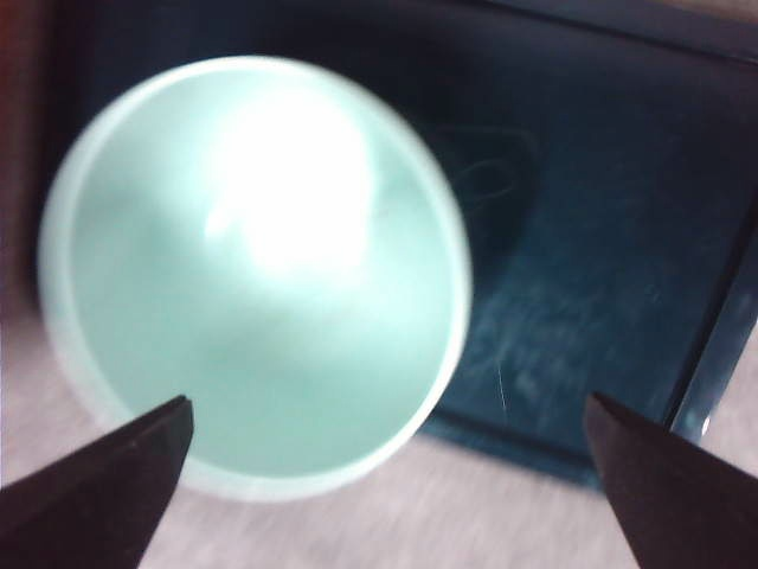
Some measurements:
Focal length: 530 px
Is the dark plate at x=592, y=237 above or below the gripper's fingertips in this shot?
above
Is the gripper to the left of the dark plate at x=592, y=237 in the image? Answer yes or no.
yes
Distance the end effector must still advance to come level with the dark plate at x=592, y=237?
around 7.3cm
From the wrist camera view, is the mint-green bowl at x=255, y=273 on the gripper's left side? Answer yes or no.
yes
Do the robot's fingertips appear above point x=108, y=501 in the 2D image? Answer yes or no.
yes
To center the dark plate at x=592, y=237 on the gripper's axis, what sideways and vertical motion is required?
6.9cm to the right, 2.0cm up
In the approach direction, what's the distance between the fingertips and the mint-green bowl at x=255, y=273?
around 9.0cm
